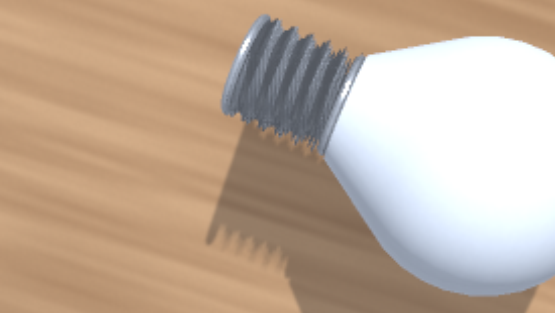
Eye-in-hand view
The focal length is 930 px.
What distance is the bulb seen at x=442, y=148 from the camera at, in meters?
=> 0.099 m
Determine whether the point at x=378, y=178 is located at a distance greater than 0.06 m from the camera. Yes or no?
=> yes
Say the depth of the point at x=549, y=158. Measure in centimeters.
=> 9.8 cm
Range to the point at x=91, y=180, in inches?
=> 5.8 in
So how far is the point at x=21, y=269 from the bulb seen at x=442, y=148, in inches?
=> 3.4 in
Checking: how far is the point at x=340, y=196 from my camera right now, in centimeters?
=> 13.8 cm
